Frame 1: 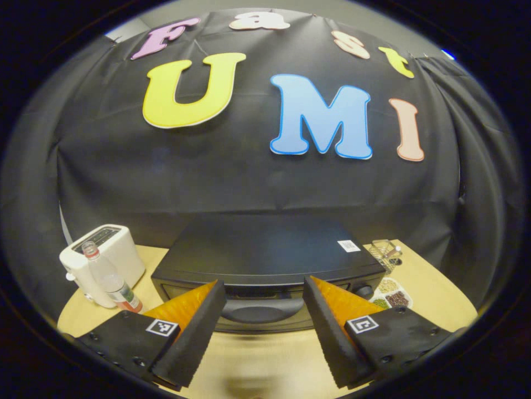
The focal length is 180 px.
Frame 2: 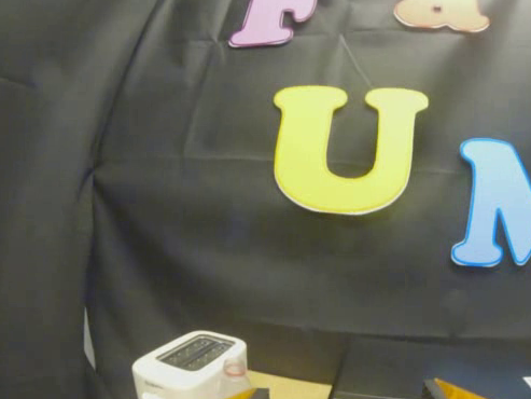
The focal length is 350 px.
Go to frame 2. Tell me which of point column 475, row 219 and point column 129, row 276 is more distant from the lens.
point column 129, row 276
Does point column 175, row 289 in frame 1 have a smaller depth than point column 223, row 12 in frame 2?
yep
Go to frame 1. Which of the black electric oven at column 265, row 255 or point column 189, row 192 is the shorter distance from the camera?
black electric oven at column 265, row 255
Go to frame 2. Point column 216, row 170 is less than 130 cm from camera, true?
yep
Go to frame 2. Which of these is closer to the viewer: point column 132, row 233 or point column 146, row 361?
point column 146, row 361
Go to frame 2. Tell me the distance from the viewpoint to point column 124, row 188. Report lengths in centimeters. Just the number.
87.8
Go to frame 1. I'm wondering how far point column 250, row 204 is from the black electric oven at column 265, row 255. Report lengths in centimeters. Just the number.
27.6
